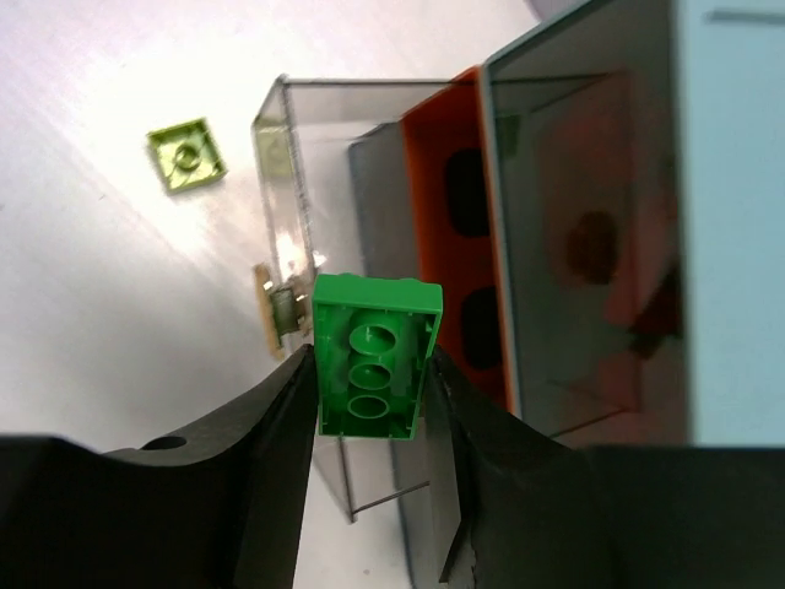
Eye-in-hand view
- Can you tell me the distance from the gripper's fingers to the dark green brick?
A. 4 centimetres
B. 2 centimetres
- B
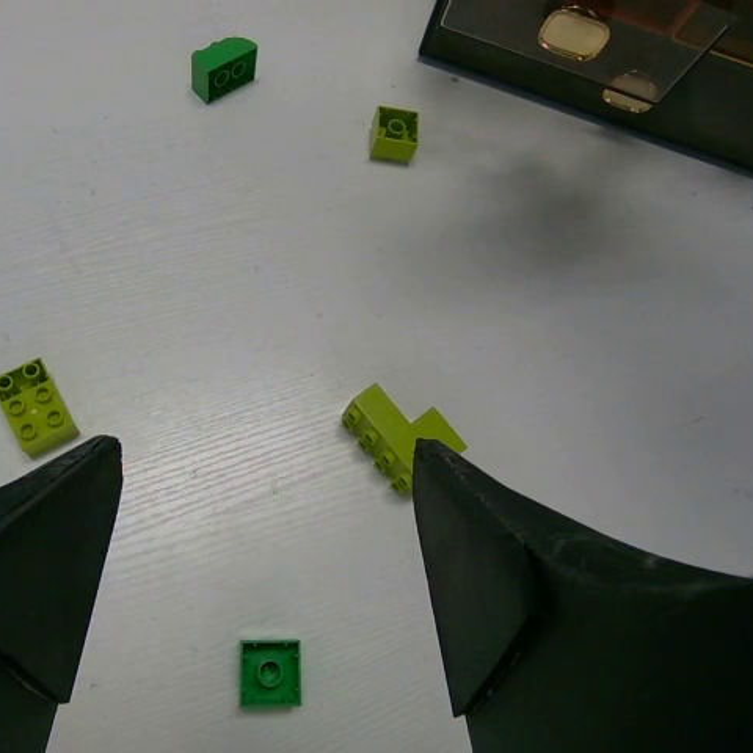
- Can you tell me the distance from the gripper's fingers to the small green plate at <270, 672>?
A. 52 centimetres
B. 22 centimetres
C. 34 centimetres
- B
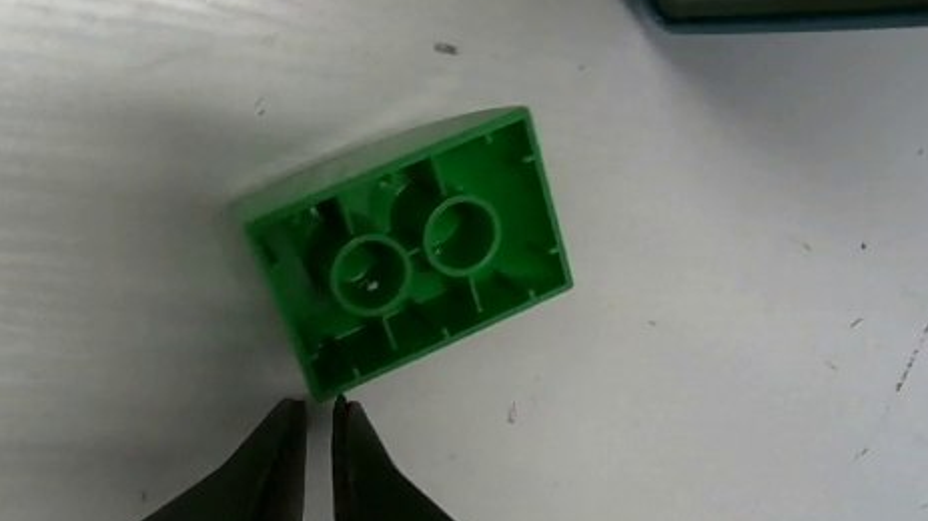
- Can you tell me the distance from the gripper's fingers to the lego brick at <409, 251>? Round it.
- 4 centimetres
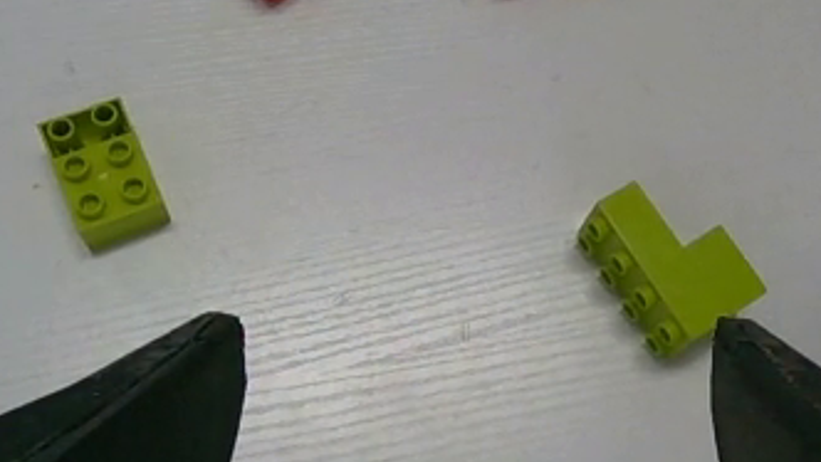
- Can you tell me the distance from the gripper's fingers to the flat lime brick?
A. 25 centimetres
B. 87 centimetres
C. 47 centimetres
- A
